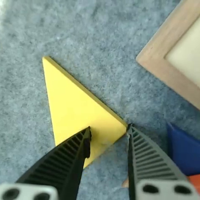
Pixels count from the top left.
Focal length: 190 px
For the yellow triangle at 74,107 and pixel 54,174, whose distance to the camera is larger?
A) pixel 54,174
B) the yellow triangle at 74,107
B
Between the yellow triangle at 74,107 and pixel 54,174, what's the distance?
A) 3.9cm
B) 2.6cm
A
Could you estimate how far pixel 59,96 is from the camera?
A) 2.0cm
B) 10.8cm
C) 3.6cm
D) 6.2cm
B
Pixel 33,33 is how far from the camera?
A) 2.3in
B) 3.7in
B
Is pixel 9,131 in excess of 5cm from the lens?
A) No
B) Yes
B
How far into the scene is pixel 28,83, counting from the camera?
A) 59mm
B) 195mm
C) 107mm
C
